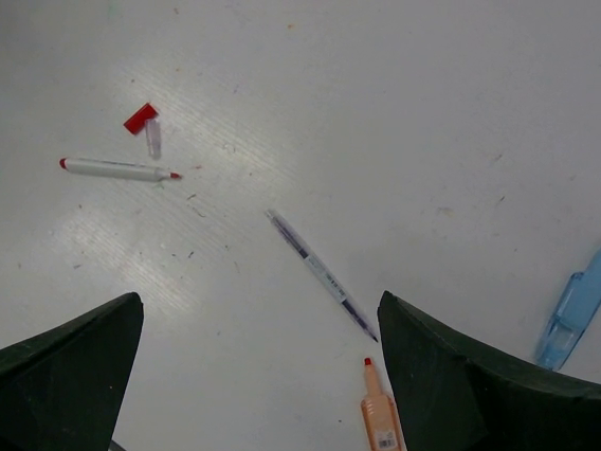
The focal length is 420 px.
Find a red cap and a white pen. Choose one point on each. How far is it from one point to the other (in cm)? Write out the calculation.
Red cap: pixel (145, 113), depth ≈ 37.9 cm
White pen: pixel (82, 166), depth ≈ 38.2 cm
Offset across the image ≈ 7.6 cm
Depth offset = 38.2 - 37.9 = 0.3 cm
Total distance = √(offset across the image² + depth offset²) = √(7.6² + 0.3²) = 7.6 cm
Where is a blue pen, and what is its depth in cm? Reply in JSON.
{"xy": [583, 293], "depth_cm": 33.0}
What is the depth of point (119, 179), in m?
0.384
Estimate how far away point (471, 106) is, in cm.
35.5
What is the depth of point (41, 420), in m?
0.087
